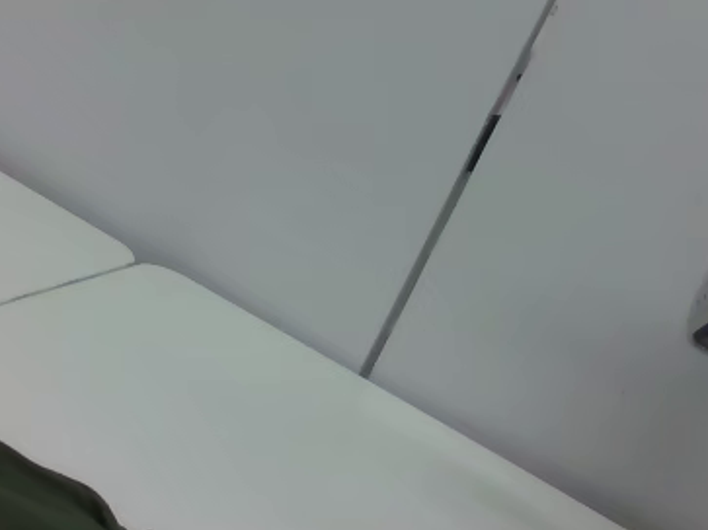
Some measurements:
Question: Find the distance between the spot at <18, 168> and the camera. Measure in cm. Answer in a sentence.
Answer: The spot at <18, 168> lies at roughly 88.8 centimeters from the camera.

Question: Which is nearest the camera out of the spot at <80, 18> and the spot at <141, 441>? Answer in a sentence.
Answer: Measured from the camera, the closer of the spot at <80, 18> and the spot at <141, 441> is the spot at <141, 441>.

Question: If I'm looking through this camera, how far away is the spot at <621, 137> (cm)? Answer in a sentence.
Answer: Relative to the camera, the spot at <621, 137> sits at a depth of 76.6 centimeters.

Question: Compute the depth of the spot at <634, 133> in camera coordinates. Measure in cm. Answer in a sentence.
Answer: The spot at <634, 133> sits 76.3 centimeters from the camera.

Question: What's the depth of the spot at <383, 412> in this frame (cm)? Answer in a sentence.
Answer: The distance from the camera to the spot at <383, 412> is 78.9 centimeters.

